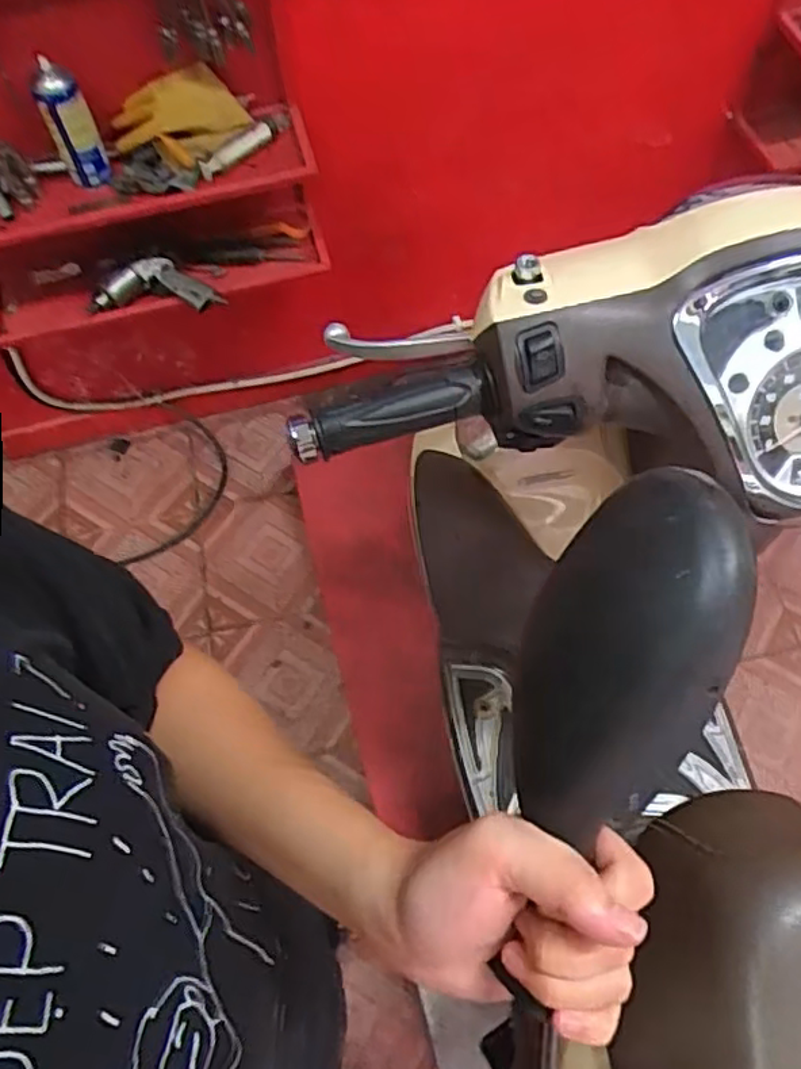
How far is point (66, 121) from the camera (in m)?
1.07
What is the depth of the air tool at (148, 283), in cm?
129.0
